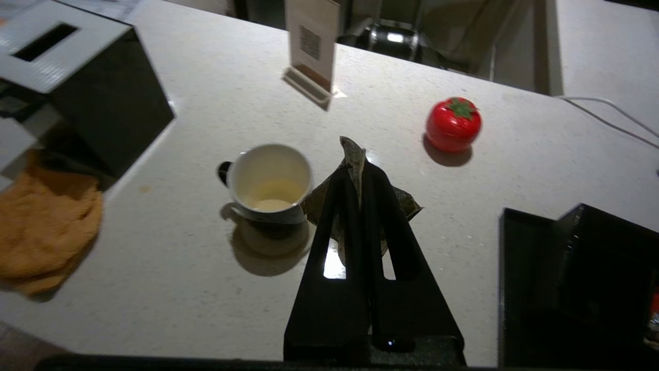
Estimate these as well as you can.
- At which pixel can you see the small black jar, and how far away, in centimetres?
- not in this picture
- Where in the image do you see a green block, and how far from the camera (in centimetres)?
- green block not visible
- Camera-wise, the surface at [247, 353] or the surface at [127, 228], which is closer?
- the surface at [247, 353]
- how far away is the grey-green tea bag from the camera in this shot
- 12.0 centimetres
